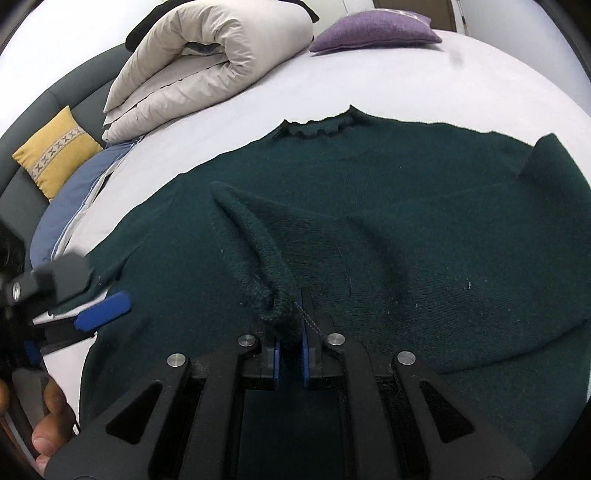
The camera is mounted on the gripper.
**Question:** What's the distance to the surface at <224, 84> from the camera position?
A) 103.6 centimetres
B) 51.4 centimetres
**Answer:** B)

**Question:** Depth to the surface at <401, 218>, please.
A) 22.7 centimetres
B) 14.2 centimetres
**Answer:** B)

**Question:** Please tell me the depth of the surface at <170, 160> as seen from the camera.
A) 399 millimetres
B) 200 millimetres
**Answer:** A)

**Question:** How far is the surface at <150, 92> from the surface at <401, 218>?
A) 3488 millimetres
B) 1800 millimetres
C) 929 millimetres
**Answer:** C)

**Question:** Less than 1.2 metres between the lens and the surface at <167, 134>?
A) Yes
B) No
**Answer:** A)

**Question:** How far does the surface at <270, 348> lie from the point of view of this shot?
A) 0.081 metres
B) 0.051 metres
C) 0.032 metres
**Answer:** A)

